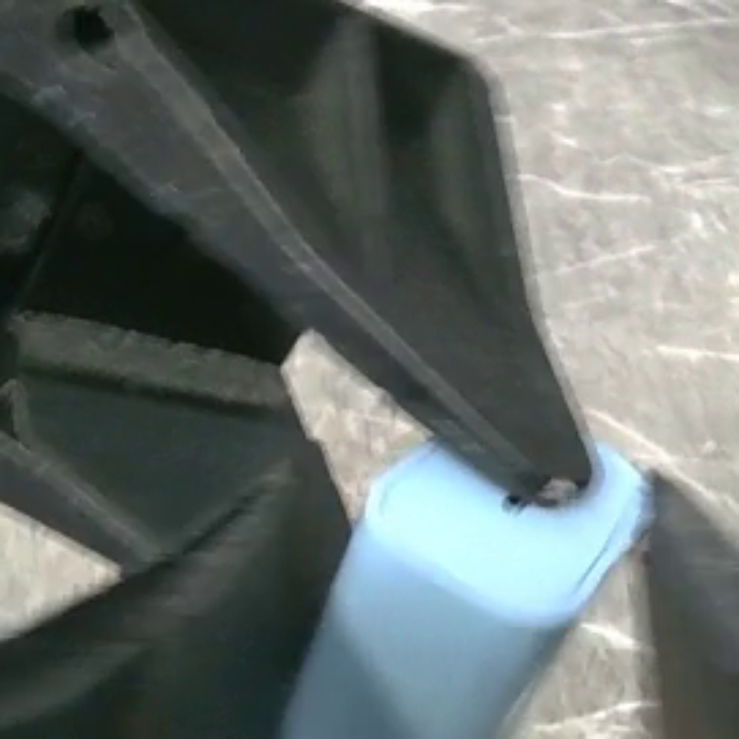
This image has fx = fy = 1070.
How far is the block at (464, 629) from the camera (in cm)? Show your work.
Actual size ≈ 2.5 cm
Edge pixels: (347, 554), (537, 676)
Apparent size = sqrt((537 - 347)^2 + (676 - 554)^2) = 226 px
Depth = focal length * actual size / apparent size = 1070 * 2.5 / 226 = 11.8 cm
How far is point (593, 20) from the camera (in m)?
0.610
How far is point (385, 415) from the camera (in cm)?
44.8
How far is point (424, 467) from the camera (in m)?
0.127
